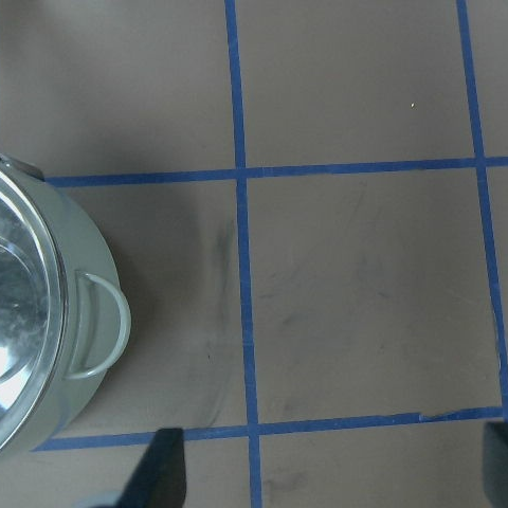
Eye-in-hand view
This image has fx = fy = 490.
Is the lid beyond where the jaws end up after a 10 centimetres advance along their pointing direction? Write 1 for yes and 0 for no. 1
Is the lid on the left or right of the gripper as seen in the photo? Left
